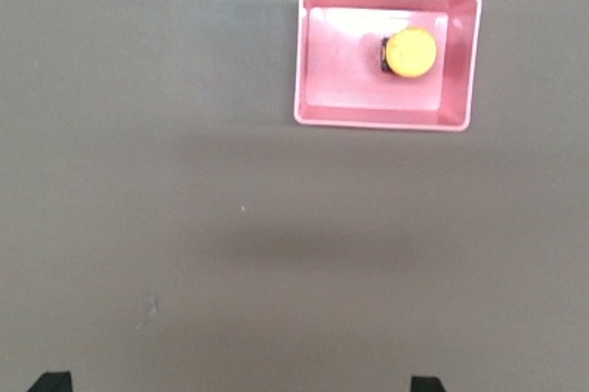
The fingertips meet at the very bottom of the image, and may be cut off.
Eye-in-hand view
How far to the left or right of where the gripper is pointing is the yellow button in m? Leave out the unit. Use signs: + is left.
=> -0.111
To aim the TCP right at the yellow button, is that up or down in the image?
=> up
Depth estimate for the yellow button, please. Give it in m. Leave out the unit.
=> 0.445
